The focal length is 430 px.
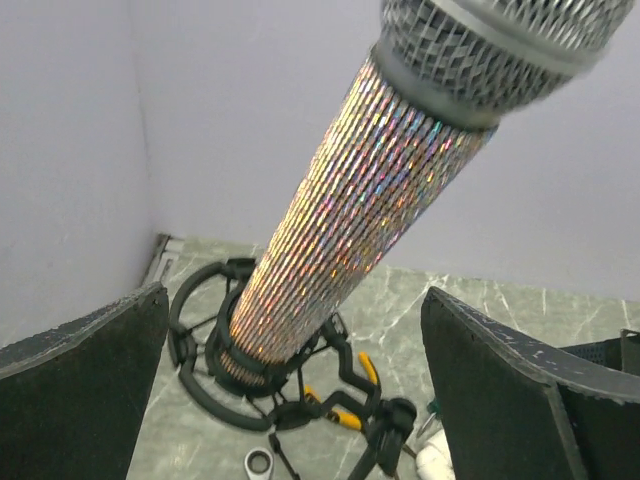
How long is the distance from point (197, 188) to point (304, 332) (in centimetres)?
52.3

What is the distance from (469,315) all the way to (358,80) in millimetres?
67

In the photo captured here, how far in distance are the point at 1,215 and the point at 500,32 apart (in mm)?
355

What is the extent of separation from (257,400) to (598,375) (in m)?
0.189

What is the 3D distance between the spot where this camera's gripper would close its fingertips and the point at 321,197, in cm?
3.6

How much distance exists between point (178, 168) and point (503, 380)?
2.037 ft

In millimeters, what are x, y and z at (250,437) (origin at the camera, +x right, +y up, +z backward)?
(-81, -230, -498)

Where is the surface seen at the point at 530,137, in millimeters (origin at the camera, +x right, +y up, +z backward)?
(280, 136, -576)

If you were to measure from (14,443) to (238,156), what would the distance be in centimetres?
57.5

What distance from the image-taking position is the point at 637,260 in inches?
28.12

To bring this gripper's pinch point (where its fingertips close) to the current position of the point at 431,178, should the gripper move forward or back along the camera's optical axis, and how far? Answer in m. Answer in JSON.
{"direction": "back", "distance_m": 0.034}

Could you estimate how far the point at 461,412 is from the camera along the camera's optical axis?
10.9cm

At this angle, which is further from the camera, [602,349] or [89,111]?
[89,111]

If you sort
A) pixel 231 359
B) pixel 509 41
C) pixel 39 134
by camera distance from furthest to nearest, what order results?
1. pixel 39 134
2. pixel 231 359
3. pixel 509 41

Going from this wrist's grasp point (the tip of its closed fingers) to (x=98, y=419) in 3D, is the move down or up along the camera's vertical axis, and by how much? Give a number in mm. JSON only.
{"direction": "down", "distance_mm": 24}

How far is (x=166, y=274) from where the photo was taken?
65.9cm

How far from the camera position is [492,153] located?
0.596 m

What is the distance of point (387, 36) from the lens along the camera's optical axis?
9.7cm

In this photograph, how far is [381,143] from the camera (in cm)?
11.0

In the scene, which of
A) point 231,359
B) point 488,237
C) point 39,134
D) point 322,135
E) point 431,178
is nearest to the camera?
point 431,178

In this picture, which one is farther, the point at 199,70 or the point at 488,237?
the point at 488,237

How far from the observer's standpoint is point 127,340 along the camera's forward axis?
11.5 centimetres

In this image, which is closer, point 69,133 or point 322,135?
point 69,133

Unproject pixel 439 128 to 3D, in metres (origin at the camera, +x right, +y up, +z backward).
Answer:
(0.028, 0.026, -0.101)

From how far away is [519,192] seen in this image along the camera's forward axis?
637 millimetres

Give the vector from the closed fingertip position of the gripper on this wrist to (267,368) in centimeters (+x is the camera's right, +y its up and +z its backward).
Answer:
(-1.6, -4.3, -5.7)

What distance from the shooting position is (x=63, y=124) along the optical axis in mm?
380
